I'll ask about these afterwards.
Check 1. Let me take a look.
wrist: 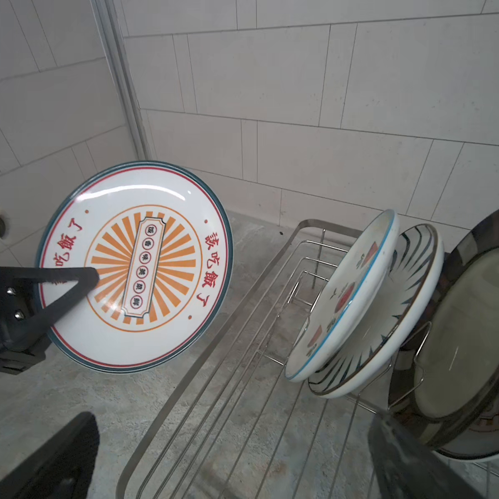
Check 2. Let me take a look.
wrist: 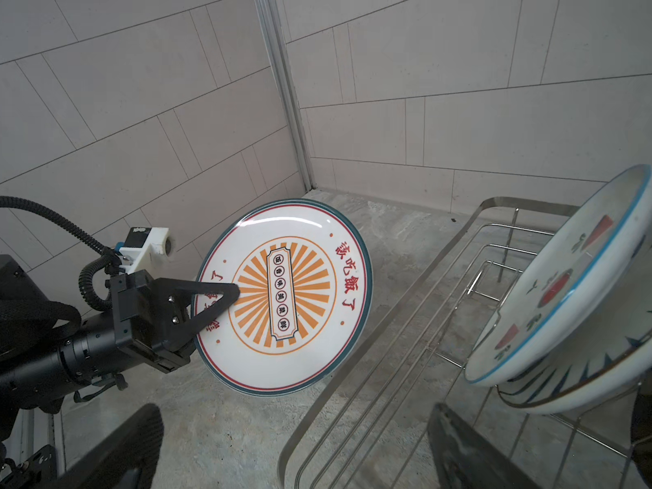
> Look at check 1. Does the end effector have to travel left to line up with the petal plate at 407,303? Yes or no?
no
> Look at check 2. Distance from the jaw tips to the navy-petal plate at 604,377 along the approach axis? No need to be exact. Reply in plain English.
5 cm or so.
